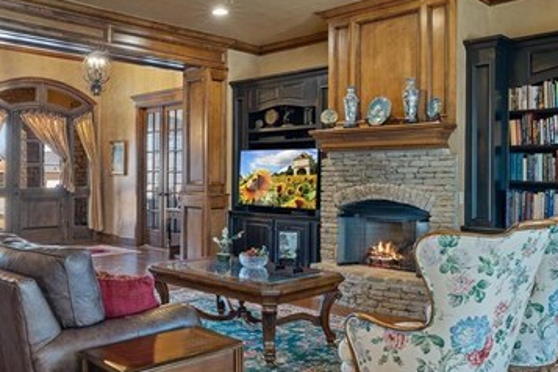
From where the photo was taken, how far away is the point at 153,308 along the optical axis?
2.61 m

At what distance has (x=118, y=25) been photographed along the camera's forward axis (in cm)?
611

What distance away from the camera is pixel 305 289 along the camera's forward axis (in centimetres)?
392

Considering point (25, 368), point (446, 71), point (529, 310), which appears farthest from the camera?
point (446, 71)

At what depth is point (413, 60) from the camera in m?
5.54

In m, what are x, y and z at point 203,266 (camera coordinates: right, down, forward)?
(-0.61, 0.65, 4.51)

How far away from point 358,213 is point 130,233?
5.11 meters

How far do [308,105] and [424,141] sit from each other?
69.7 inches

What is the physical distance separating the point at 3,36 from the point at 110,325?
4143mm

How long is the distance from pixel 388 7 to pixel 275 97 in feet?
6.16

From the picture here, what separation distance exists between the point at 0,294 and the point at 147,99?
766 centimetres

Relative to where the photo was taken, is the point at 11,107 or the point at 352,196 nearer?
the point at 352,196

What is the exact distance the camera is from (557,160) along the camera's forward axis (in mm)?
5123

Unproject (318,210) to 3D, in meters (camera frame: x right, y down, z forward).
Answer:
(0.42, 0.27, 6.46)

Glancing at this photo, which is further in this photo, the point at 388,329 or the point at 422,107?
the point at 422,107

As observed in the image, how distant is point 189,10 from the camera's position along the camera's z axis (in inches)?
236

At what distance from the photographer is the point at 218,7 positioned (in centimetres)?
590

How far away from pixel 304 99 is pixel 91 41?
98.9 inches

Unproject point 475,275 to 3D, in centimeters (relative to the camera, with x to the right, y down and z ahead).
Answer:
(74, 34, 227)

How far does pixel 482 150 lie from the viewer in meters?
5.30

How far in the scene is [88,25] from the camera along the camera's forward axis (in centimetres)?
583

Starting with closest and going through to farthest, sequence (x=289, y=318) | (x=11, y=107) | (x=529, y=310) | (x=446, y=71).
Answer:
(x=529, y=310)
(x=289, y=318)
(x=446, y=71)
(x=11, y=107)

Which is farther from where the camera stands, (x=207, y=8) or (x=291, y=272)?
(x=207, y=8)
